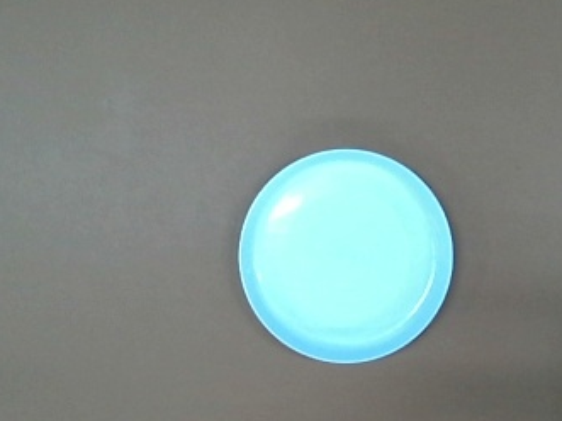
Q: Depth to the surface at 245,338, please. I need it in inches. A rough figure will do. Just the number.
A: 23
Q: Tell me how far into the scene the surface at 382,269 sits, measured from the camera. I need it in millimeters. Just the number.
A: 576
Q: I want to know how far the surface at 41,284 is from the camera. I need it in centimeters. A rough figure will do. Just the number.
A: 62
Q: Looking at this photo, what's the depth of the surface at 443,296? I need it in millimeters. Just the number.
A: 560
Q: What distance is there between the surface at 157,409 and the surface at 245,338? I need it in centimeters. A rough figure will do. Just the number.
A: 11
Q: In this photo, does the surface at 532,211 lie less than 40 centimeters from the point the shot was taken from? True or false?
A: false
